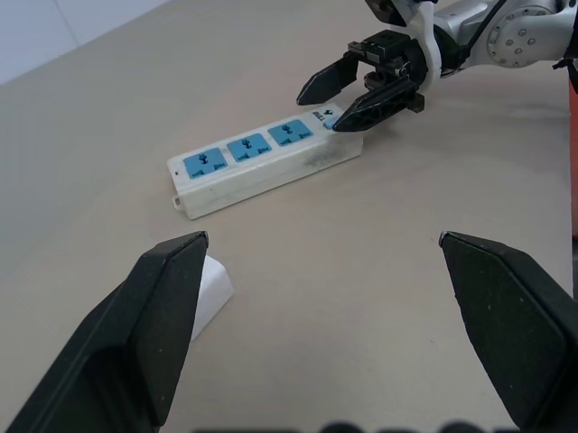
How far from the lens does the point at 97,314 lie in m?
0.06

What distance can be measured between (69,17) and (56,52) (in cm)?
6.6

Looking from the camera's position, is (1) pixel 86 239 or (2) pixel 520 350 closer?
(2) pixel 520 350

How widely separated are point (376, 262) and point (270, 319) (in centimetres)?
8.1

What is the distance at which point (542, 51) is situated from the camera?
0.30 metres

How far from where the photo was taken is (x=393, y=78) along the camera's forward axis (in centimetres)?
29.8

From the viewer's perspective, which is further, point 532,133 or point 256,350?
point 532,133

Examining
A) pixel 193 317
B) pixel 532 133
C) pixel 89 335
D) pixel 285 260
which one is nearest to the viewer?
pixel 89 335

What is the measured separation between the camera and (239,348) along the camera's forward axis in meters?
0.21

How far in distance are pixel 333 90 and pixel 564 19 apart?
0.635ft

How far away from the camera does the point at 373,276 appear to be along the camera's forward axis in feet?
0.77

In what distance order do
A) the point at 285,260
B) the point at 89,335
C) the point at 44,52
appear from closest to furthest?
the point at 89,335 → the point at 285,260 → the point at 44,52

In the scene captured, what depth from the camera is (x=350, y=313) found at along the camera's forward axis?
219mm

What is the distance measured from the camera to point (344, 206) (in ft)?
0.93

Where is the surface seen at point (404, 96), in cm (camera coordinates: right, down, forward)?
(9.6, -10.2, 29.7)

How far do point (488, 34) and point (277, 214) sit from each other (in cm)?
23.7

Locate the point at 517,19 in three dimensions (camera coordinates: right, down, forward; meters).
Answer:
(0.188, -0.164, 0.288)

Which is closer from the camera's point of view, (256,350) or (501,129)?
(256,350)

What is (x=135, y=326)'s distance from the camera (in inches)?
2.37

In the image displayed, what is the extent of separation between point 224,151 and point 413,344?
21.3 cm

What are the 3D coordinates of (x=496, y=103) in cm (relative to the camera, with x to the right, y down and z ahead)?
(20.8, -11.6, 35.4)

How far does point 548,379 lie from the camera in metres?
0.06
